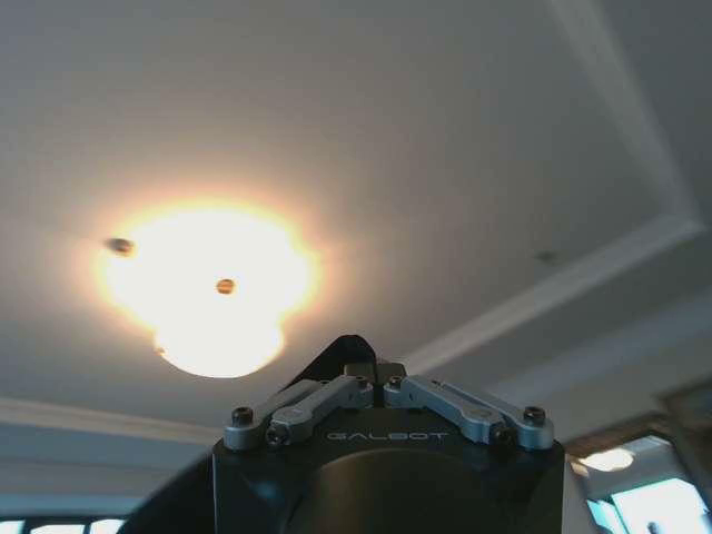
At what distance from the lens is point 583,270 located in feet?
7.133

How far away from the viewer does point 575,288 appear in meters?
2.200

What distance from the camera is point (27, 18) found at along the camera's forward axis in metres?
1.089

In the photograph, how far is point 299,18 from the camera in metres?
1.199

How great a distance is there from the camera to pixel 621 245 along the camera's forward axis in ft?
6.878

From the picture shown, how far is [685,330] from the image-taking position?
245.2 centimetres

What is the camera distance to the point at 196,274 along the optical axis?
5.404ft

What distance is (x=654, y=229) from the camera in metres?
2.027
